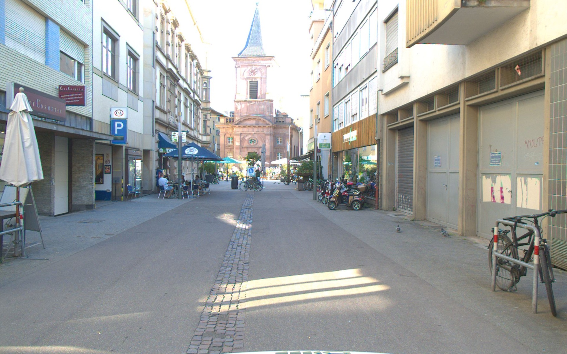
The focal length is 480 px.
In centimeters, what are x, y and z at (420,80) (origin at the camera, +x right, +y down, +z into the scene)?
(408, -276, 1467)

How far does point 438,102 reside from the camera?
13657 millimetres

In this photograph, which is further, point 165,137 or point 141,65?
point 165,137

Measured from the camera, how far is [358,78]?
23.4m

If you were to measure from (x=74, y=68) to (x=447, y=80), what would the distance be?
12688 mm

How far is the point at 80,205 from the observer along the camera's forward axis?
18.1 meters

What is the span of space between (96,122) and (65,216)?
4311 mm

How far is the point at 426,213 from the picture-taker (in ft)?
50.3

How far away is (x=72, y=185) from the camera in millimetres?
18022

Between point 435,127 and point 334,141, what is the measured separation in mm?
15887

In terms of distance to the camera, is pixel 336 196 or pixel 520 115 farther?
pixel 336 196

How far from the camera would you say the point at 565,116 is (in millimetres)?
7896

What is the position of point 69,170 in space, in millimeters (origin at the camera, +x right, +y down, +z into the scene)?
(-8219, -146, 17958)

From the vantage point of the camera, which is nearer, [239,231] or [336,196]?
[239,231]

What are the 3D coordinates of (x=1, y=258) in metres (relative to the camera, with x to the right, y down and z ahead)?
(-4.60, 1.29, 7.66)

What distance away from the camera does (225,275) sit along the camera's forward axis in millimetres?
7348

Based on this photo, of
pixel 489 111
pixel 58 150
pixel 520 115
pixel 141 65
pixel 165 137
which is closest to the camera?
pixel 520 115

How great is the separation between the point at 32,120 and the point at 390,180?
44.9ft

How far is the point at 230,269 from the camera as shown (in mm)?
8002

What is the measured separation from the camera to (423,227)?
539 inches

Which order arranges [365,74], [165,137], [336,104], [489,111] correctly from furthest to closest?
[165,137]
[336,104]
[365,74]
[489,111]

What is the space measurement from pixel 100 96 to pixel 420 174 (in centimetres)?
1296

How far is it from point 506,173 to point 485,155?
113 cm
